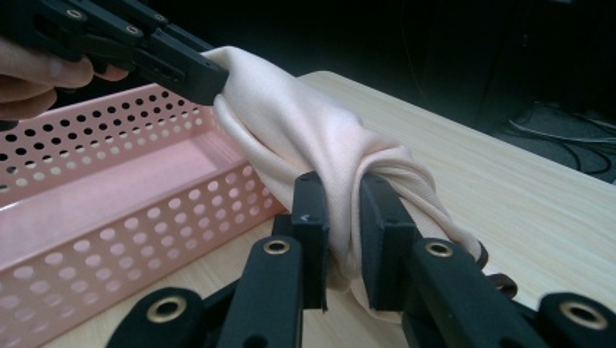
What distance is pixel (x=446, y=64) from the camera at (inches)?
around 56.0 inches
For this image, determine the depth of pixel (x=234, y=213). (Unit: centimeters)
around 27.5 centimeters
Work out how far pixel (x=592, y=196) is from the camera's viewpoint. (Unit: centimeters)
around 32.3 centimeters
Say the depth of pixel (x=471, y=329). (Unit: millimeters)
around 45 millimeters
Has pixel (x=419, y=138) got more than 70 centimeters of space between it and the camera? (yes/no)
no
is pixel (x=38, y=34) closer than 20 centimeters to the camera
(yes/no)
yes
